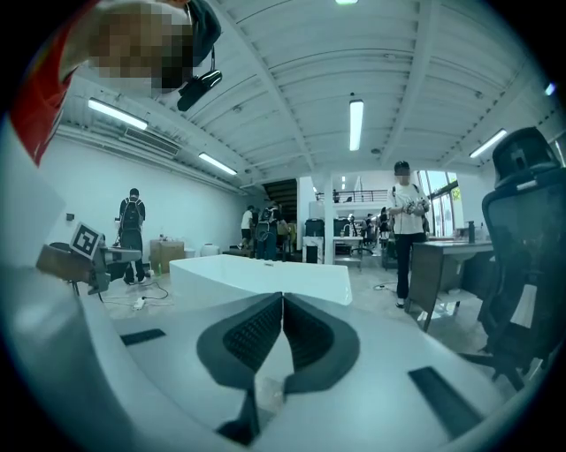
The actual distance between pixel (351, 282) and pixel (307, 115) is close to 315 centimetres.
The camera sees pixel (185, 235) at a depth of 341 centimetres.
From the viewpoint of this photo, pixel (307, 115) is 195 centimetres away.
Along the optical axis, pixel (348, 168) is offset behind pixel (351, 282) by 115 centimetres.
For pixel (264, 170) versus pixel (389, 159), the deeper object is pixel (264, 170).
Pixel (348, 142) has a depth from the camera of 259 centimetres.
